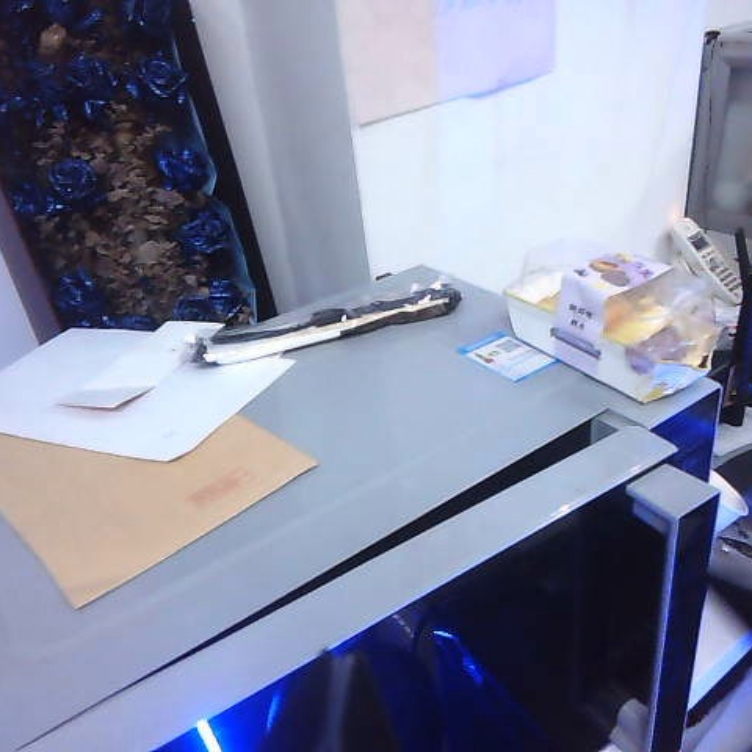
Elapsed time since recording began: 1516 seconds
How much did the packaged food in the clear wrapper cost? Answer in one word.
Unknown

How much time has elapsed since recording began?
1516 seconds

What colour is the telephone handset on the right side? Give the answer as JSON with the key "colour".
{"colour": "white"}

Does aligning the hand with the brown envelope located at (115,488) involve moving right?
No

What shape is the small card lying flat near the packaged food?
Rectangular

